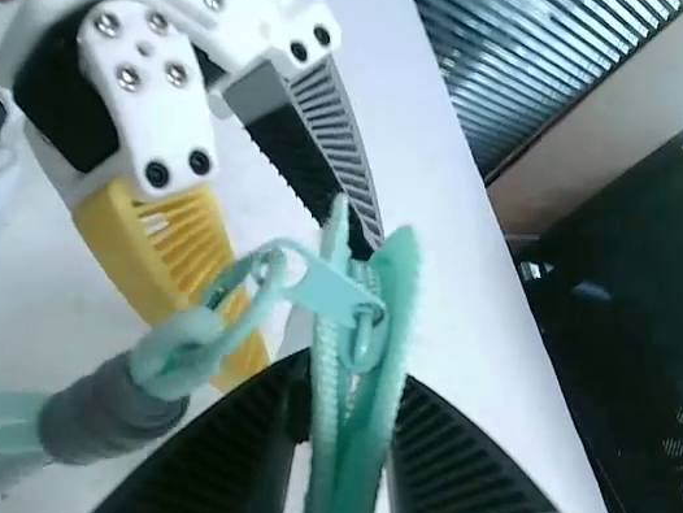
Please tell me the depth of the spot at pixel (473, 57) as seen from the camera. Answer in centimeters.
104.2 cm.
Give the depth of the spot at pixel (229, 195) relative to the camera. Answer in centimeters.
Depth: 41.2 cm.
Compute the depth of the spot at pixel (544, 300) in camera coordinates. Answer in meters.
I'd say 0.768 m.
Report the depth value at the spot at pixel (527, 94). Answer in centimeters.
I'd estimate 115.2 cm.
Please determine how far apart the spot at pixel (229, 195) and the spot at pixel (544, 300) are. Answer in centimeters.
Around 50.9 cm, point to point.
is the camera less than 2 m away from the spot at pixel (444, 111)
yes
